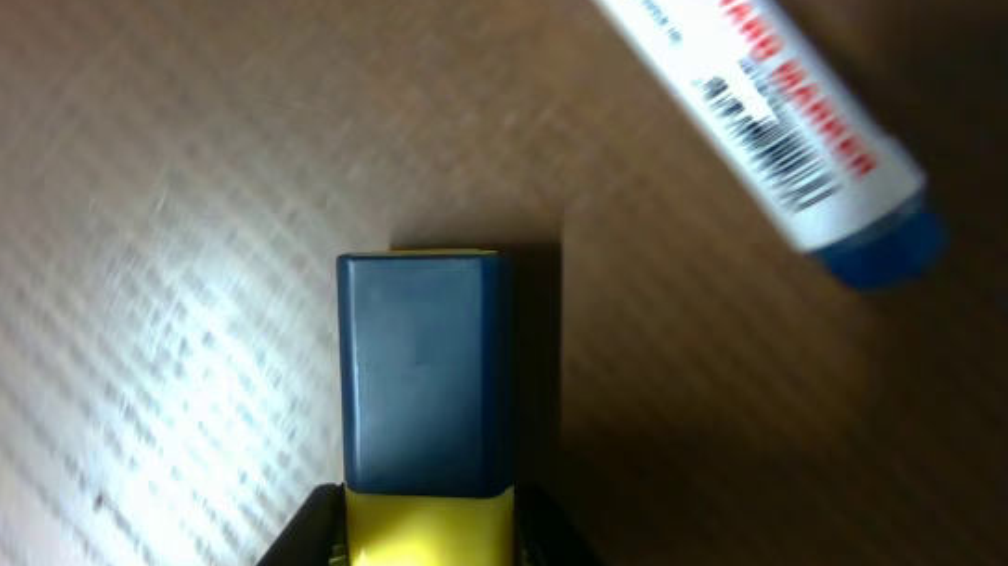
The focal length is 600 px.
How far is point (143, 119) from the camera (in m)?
0.100
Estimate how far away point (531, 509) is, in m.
0.085
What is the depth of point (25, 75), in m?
0.102
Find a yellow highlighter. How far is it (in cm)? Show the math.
Location: (422, 299)
Edges: (344, 450), (509, 445)
Span in pixels = √((509 − 344)² + (450 − 445)²) = 165 px
True span ≈ 2.3 cm
Distance = focal length × true span / span in pixels = 600 × 2.3 / 165 = 8.4 cm
